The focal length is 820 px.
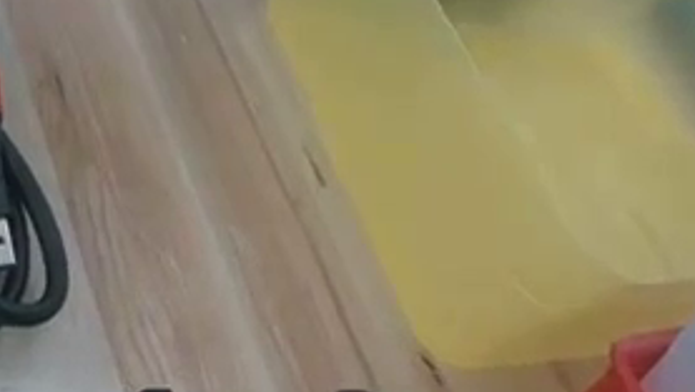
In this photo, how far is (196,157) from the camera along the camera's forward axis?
257 millimetres

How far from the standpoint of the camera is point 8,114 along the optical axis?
0.740ft

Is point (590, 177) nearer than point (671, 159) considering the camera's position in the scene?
Yes

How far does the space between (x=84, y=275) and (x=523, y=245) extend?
115 millimetres

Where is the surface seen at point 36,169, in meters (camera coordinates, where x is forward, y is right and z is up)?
(0.219, -0.087, 0.008)

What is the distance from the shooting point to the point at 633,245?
365mm

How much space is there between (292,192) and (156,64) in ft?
0.206

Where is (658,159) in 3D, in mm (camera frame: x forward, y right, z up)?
(425, 143, 15)

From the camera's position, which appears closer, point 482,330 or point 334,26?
point 482,330

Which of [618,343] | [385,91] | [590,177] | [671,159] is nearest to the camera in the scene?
[618,343]

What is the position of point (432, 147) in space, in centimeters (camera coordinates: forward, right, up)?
(25.1, 2.3, 1.4)

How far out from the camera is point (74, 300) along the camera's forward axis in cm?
20.1

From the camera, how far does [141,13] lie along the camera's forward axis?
0.286 m

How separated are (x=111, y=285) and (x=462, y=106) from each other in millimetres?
108

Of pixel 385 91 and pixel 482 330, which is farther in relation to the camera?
pixel 385 91

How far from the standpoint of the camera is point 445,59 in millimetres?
244

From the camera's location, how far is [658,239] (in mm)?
379

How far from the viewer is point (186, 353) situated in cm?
21.1

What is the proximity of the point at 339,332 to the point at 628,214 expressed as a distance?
181 mm

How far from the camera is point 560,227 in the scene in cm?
21.6

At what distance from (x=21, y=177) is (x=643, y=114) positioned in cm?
33.9

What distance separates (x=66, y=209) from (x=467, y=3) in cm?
24.8

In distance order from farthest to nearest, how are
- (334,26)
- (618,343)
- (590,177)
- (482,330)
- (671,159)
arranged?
(671,159), (590,177), (334,26), (482,330), (618,343)
